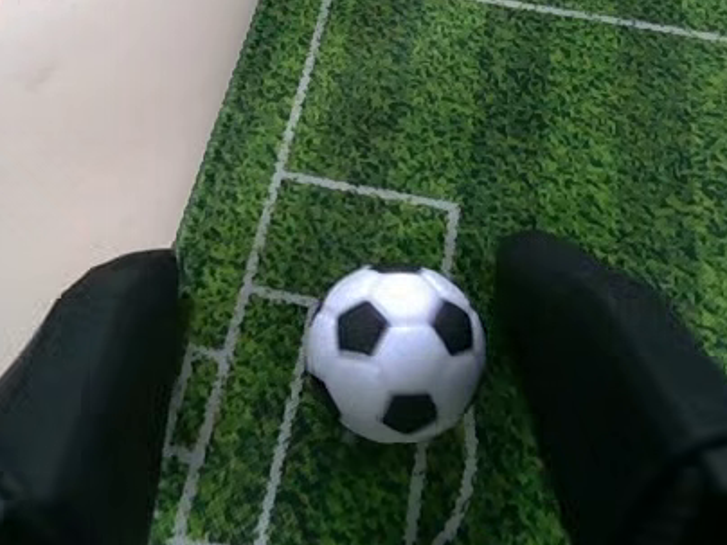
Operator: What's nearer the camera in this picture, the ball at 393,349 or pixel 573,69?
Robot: The ball at 393,349
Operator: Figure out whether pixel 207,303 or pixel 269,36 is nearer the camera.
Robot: Pixel 207,303
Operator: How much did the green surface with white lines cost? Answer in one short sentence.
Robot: The photo doesn't show what it cost, so I can't tell.
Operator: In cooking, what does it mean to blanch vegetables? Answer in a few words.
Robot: Boil briefly, then cool quickly
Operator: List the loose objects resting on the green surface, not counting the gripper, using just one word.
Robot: Ball
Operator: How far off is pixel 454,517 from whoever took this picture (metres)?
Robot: 0.094 m
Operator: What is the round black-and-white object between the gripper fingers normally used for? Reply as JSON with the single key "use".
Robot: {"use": "playing soccer"}
